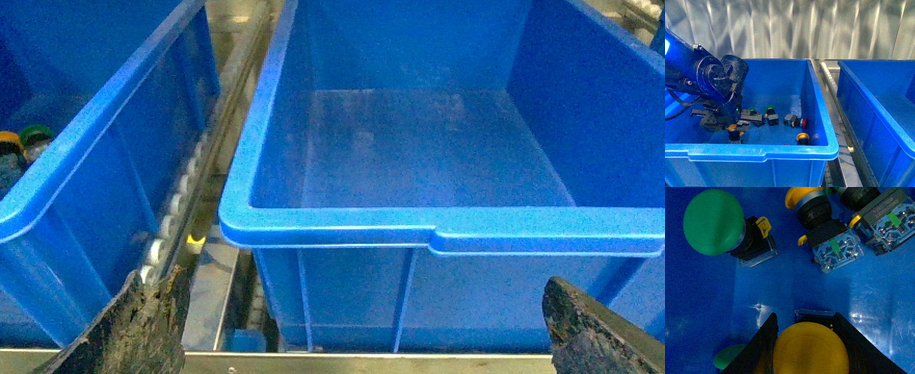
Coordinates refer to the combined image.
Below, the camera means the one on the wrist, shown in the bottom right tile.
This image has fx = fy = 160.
Relative to the camera, the yellow button at 810,350 sits at a depth of 3 in.
Relative to the camera, the spot at 854,360 sits at a depth of 3 in.
Relative to the camera, the spot at 810,297 sits at a depth of 6 in.
Relative to the camera, the spot at 730,350 sits at a depth of 6 in.
Relative to the camera, the spot at 803,311 sits at a depth of 6 in.
Relative to the camera, the spot at 904,362 sits at a depth of 5 in.
The distance between the camera and the spot at 894,195 comes out to 5 in.
The camera is separated from the spot at 773,367 by 3 in.
